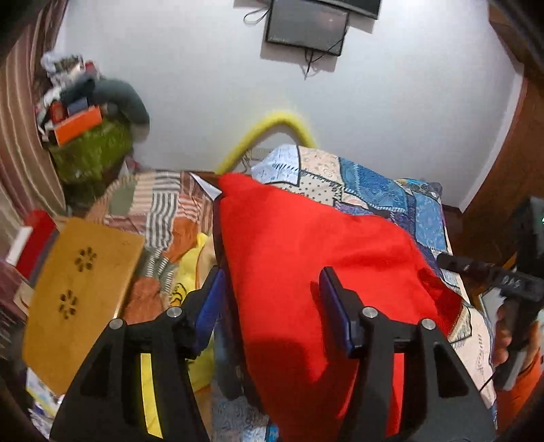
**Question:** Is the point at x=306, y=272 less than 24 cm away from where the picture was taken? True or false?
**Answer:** True

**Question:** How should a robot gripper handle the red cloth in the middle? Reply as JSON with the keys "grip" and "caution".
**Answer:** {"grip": "pinch a loose fold of the fabric between the jaws", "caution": "lift slowly so it does not snag or drag other things along"}

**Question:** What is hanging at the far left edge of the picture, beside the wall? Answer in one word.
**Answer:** Curtain

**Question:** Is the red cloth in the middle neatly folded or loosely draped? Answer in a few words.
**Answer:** Loosely draped

